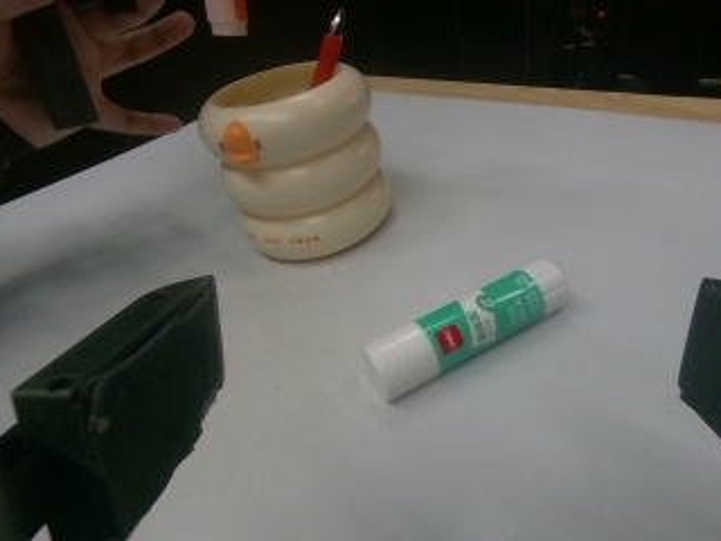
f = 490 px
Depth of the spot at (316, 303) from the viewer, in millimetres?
279 mm
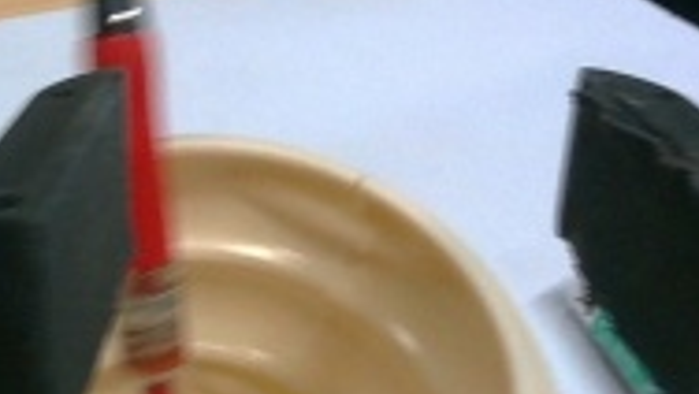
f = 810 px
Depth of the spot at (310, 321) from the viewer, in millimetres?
170 mm
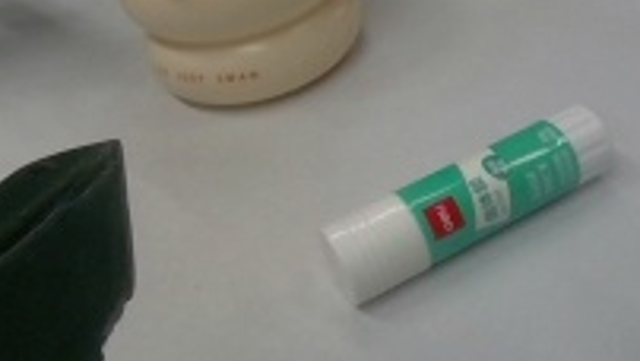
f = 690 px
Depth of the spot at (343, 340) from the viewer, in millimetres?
204 mm
